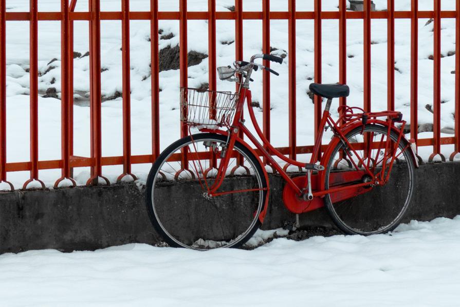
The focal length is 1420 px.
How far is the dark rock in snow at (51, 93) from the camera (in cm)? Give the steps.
Edge pixels: (42, 96), (58, 96)
Real size: about 18.9 cm
Size in pixels = 58 - 42 = 16 px
Depth = focal length * real size / size in pixels = 1420 * 18.9 / 16 = 1677.4 cm
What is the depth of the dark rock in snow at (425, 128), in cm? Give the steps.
Edge pixels: (418, 128), (433, 126)
Real size: about 15.7 cm
Size in pixels = sqrt((433 - 418)^2 + (128 - 126)^2) = 15 px
Depth = focal length * real size / size in pixels = 1420 * 15.7 / 15 = 1486.3 cm
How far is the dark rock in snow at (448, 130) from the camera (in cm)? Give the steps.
Edge pixels: (440, 130), (454, 130)
Real size: about 14.2 cm
Size in pixels = 454 - 440 = 14 px
Depth = focal length * real size / size in pixels = 1420 * 14.2 / 14 = 1440.3 cm
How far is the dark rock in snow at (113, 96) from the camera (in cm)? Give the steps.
Edge pixels: (101, 99), (122, 93)
Real size: about 24.5 cm
Size in pixels = sqrt((122 - 101)^2 + (99 - 93)^2) = 22 px
Depth = focal length * real size / size in pixels = 1420 * 24.5 / 22 = 1581.4 cm
